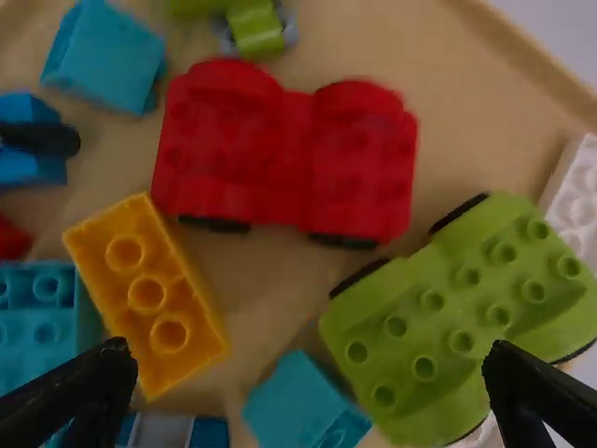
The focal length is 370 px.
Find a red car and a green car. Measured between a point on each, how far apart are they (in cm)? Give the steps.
Red car: pixel (284, 155), depth ≈ 13.1 cm
Green car: pixel (448, 328), depth ≈ 12.3 cm
Offset across the image ≈ 8.2 cm
Depth offset = 13.1 - 12.3 = 0.8 cm
Straight-line distance = sqrt(offset across the image^2 + depth offset^2) = sqrt(8.2^2 + 0.8^2) = 8.2 cm
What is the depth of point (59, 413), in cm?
6.7
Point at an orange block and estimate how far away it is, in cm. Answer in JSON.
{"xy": [145, 294], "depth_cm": 12.7}
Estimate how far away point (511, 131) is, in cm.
16.3
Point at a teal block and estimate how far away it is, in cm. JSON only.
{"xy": [37, 314], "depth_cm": 12.3}
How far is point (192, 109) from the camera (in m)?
0.132
